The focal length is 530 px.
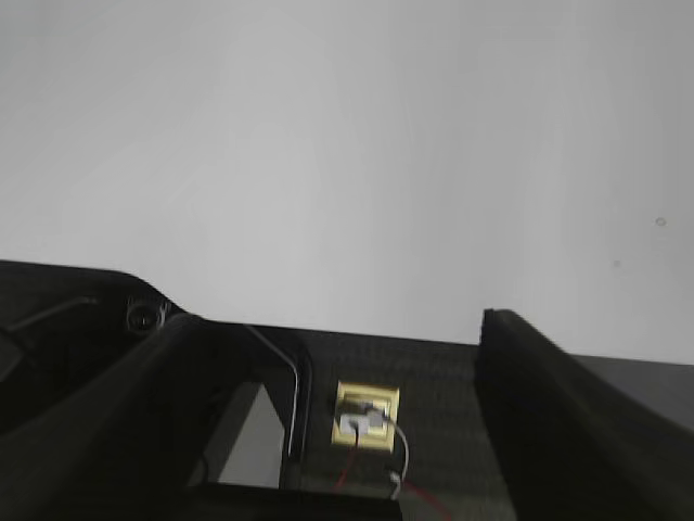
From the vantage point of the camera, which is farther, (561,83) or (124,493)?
(561,83)

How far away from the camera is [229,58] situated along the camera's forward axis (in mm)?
318

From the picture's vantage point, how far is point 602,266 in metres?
0.325

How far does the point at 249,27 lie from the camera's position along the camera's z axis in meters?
0.316

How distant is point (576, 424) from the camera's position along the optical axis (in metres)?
0.077

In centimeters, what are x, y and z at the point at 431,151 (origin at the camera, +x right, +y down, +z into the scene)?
(4.9, -5.4, 32.1)

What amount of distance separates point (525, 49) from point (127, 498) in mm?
311

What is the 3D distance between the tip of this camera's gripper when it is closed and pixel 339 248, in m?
0.206

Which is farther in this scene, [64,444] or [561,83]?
[561,83]

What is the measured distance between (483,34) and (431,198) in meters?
0.100

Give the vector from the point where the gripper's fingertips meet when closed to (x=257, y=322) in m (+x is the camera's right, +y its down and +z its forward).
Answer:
(-0.056, 0.025, 0.209)

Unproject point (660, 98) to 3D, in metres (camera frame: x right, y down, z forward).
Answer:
(0.184, -0.084, 0.318)

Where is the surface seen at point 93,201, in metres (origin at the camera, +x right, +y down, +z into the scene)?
(-0.155, -0.024, 0.326)

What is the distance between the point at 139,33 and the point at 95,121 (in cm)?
5.8

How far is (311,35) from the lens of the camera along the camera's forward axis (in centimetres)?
31.6

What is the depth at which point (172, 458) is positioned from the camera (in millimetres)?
101

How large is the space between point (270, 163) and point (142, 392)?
24.7 centimetres

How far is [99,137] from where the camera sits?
1.058 feet

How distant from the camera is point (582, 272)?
32.5 centimetres

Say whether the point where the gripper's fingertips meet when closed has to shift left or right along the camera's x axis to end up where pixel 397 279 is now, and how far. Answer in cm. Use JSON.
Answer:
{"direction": "right", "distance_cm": 3.1}

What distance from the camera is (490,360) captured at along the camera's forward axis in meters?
0.112

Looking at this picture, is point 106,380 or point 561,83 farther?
point 561,83

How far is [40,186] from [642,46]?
0.368 m

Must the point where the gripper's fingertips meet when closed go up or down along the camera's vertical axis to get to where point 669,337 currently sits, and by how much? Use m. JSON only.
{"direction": "down", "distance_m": 0.033}

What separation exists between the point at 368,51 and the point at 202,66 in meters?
0.099
